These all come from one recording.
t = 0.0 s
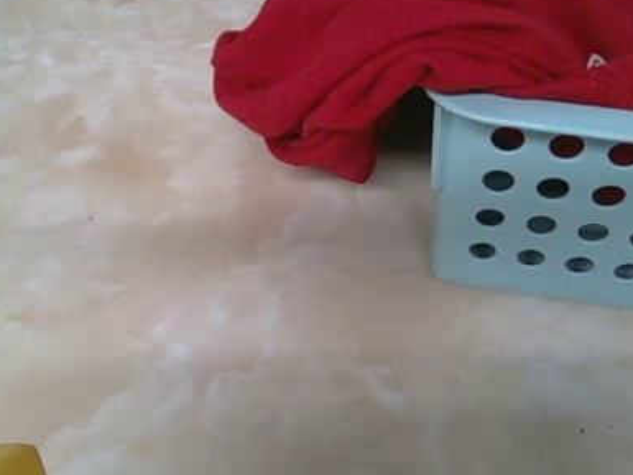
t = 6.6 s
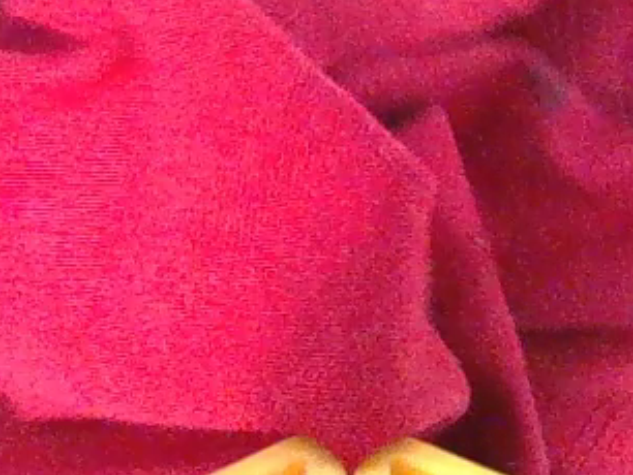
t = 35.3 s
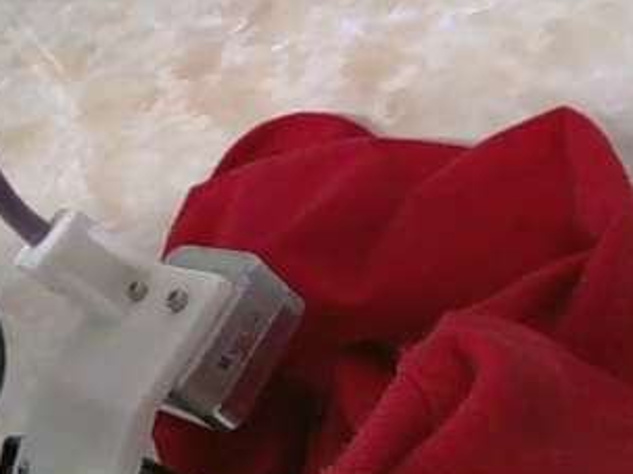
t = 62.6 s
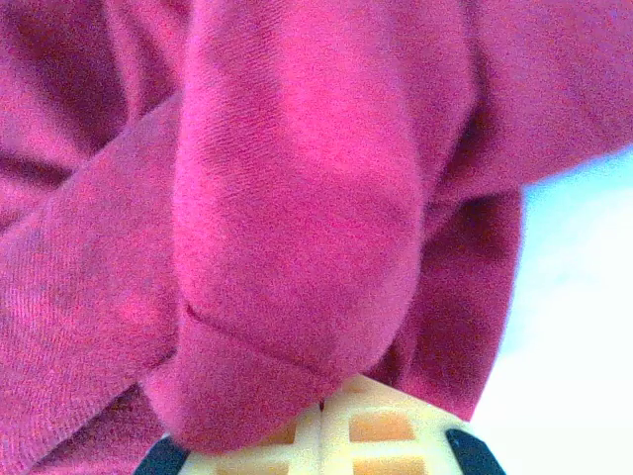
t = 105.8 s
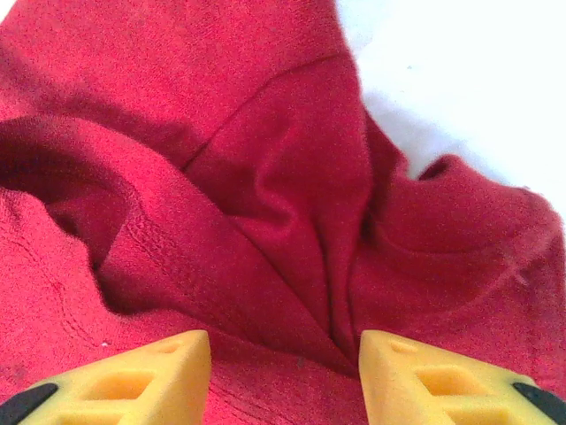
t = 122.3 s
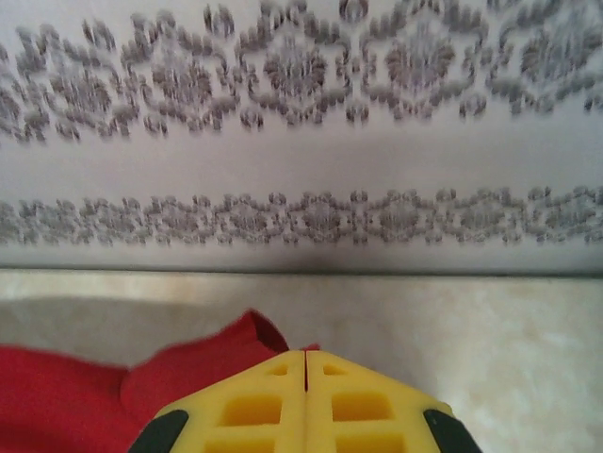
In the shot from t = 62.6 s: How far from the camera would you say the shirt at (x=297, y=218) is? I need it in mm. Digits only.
70

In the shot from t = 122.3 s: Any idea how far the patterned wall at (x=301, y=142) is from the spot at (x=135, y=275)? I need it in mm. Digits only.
247

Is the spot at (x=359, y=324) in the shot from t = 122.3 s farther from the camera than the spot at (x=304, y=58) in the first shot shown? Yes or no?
yes

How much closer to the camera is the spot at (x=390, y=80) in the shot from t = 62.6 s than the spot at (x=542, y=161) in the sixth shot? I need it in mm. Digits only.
140

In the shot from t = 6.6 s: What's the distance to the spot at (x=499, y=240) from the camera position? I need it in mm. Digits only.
153

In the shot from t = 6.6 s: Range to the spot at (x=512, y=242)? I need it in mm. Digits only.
152

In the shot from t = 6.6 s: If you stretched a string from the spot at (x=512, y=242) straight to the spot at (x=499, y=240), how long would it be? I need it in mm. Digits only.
2

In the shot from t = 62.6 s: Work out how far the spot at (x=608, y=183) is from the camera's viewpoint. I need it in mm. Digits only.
124

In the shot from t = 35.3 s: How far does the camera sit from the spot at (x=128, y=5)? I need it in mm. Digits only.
637

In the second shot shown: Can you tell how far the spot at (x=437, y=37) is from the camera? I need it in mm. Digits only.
161

